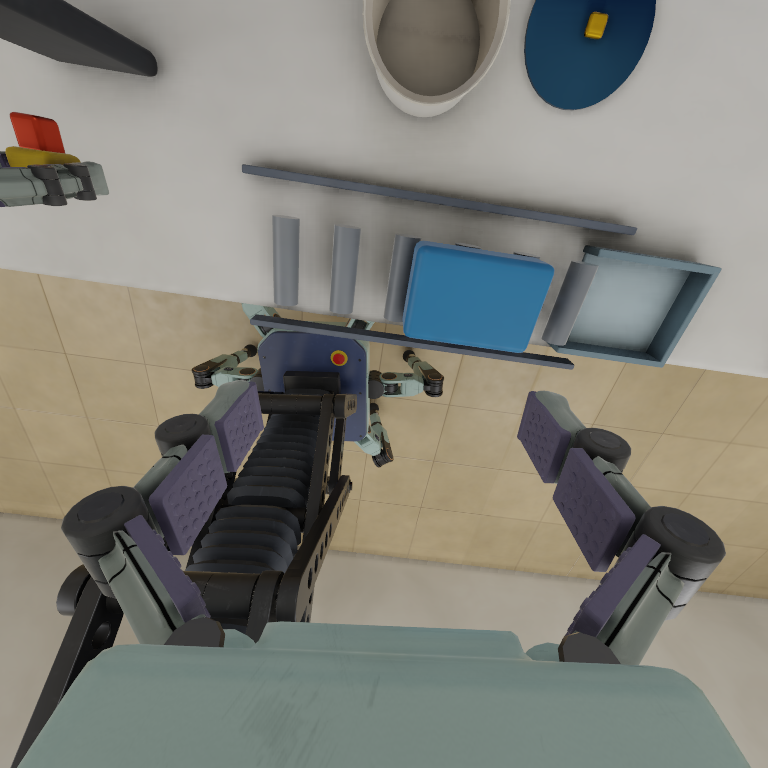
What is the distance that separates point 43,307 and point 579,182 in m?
1.666

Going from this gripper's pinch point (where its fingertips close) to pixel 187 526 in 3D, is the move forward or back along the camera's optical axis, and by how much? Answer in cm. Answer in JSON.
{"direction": "back", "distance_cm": 4.7}

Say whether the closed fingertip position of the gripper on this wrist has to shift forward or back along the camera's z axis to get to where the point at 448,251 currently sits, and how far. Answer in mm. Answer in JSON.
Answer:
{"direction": "forward", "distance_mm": 168}

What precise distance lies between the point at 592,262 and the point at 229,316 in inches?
45.18

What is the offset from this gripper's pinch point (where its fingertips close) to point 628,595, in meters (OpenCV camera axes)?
(0.044, 0.030, -0.075)

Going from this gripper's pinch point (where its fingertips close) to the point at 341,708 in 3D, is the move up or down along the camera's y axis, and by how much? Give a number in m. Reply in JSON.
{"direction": "down", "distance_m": 0.026}

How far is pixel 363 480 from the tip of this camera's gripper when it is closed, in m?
1.516

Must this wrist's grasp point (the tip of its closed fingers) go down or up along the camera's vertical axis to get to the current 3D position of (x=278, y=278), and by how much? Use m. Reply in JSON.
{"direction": "up", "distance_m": 0.125}

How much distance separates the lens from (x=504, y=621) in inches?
64.60

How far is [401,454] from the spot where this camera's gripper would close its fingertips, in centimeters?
140.0

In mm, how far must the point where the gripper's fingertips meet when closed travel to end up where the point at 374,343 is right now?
1126

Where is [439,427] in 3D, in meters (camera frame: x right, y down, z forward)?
(0.232, 0.182, 1.429)

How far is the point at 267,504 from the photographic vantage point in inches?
24.27

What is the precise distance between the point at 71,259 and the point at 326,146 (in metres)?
0.341

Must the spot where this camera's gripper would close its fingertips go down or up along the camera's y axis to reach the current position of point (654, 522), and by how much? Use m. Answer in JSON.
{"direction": "down", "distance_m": 0.022}

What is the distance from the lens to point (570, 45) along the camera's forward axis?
0.997 ft

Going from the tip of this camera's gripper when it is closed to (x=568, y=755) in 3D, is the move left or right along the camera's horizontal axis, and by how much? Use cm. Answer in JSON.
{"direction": "right", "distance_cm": 1.6}

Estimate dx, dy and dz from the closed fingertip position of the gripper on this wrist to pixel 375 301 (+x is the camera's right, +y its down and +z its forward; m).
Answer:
(-0.014, -0.114, 0.292)

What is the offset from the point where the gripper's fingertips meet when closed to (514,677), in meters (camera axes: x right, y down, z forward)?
(0.013, 0.025, -0.098)

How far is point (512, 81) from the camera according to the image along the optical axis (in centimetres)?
32.5
